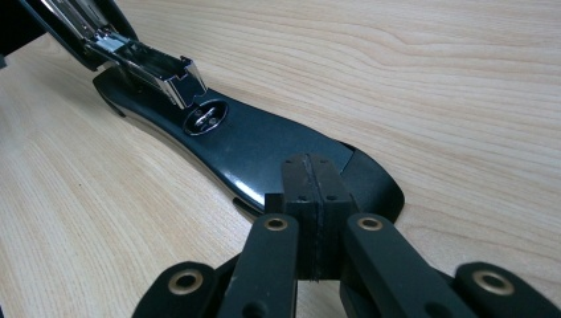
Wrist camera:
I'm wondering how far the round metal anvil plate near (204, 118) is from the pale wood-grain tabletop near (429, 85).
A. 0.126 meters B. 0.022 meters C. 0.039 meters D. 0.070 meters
A
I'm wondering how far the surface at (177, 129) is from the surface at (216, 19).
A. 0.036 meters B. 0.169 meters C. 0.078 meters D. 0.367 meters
B
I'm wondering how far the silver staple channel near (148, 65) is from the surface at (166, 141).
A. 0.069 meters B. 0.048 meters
B
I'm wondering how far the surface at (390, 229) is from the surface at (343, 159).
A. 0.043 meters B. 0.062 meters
B
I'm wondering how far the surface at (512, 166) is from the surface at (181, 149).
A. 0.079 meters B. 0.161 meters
B
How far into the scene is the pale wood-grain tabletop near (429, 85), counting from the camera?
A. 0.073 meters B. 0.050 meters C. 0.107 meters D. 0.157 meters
D
